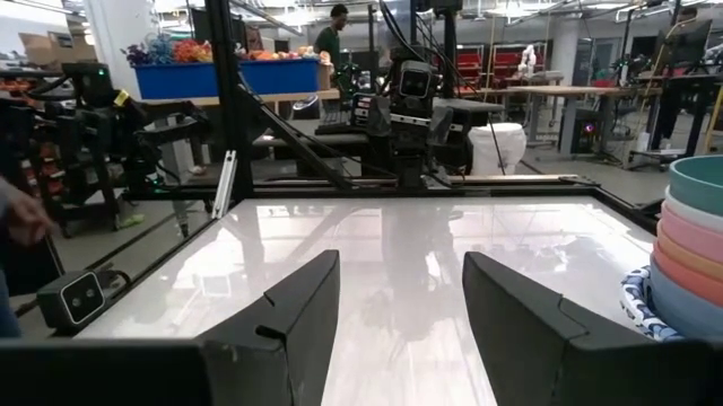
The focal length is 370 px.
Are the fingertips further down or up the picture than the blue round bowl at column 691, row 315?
up
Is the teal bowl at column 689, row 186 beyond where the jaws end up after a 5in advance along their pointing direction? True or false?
true
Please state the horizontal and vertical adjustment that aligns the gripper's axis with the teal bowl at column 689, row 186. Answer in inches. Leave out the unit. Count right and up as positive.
(+8.6, -0.9)
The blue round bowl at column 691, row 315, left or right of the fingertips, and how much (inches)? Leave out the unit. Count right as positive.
+9.2
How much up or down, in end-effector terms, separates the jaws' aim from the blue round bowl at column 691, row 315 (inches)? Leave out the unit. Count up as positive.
-4.6
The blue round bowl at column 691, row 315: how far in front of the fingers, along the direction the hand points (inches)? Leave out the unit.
5.1
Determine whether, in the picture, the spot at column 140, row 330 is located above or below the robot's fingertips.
below
